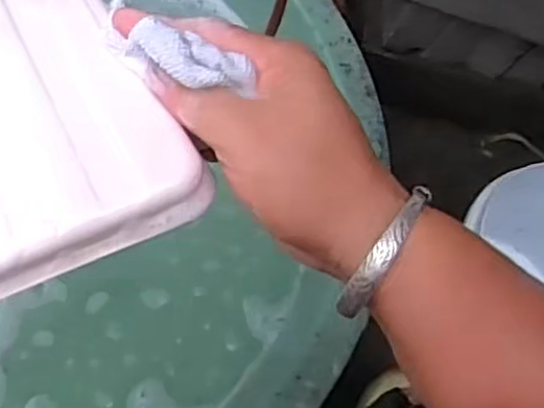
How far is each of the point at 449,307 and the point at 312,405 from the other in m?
0.362

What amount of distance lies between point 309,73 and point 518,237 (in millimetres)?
637

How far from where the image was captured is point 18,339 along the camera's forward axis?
66.2 cm

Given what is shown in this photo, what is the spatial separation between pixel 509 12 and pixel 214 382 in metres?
0.455

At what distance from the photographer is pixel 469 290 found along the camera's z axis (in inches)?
11.12

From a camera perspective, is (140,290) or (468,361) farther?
(140,290)

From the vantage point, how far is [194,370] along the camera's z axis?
0.688 m

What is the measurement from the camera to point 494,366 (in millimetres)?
278

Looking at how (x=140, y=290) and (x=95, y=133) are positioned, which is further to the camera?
(x=140, y=290)

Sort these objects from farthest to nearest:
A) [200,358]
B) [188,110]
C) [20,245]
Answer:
[200,358]
[188,110]
[20,245]

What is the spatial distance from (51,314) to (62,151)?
0.422 meters

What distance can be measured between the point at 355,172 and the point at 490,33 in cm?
57.0

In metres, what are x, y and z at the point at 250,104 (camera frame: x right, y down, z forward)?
(-0.009, -0.040, 0.291)

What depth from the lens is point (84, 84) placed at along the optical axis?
30.8 centimetres

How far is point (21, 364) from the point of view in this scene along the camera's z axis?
65.6 centimetres

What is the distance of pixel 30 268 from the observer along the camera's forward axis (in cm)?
27.6

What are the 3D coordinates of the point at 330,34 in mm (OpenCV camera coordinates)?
(60, -176, 742)

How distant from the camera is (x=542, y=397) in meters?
0.274

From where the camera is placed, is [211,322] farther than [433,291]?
Yes

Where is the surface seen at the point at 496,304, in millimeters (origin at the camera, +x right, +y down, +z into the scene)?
(84, 37, 281)

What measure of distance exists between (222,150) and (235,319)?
443mm

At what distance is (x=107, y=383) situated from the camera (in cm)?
66.5

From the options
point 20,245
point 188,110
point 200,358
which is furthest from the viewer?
point 200,358
